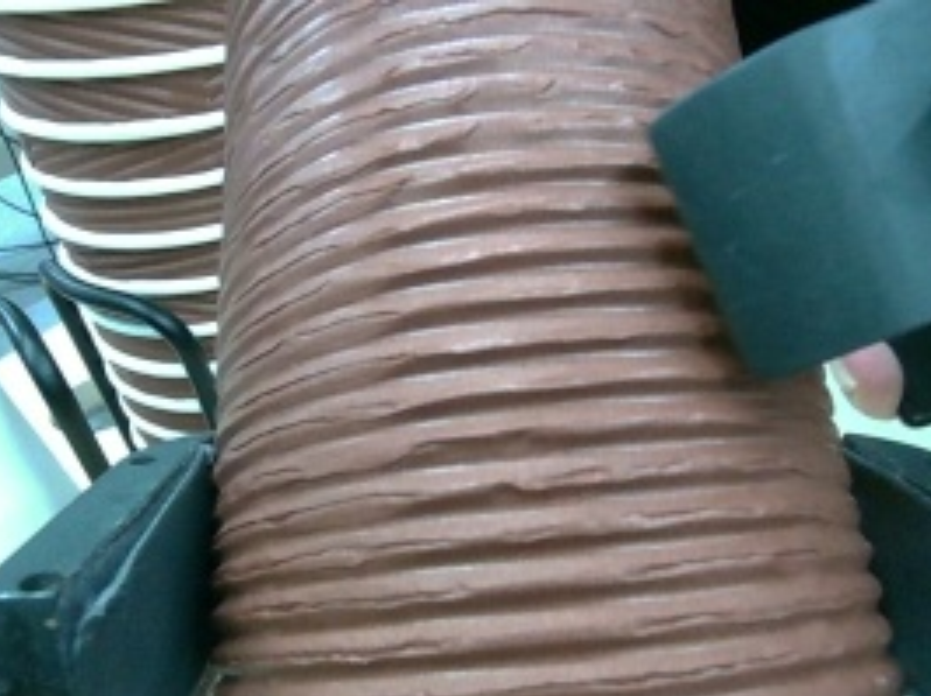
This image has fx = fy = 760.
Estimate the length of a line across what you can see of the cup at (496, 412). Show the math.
Actual span: about 6.2 cm
Edge pixels: (222, 412), (827, 412)
Span in pixels = 827 - 222 = 605 px
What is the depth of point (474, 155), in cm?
6.7
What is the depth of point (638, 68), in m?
0.07
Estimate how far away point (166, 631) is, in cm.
7.5
